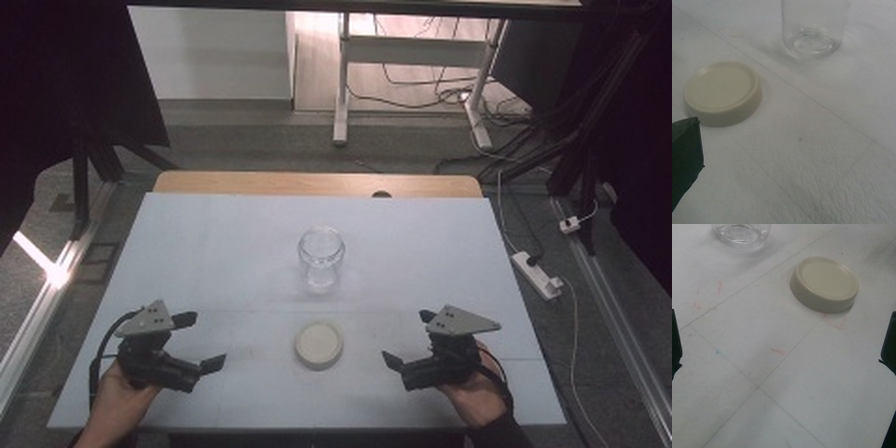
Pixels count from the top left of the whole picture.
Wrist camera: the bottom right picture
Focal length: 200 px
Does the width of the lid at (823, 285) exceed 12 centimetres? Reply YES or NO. NO
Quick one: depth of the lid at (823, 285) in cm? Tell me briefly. The camera is 23.8 centimetres from the lid at (823, 285).
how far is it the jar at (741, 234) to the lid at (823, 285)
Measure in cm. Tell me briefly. Approximately 15.2 centimetres.
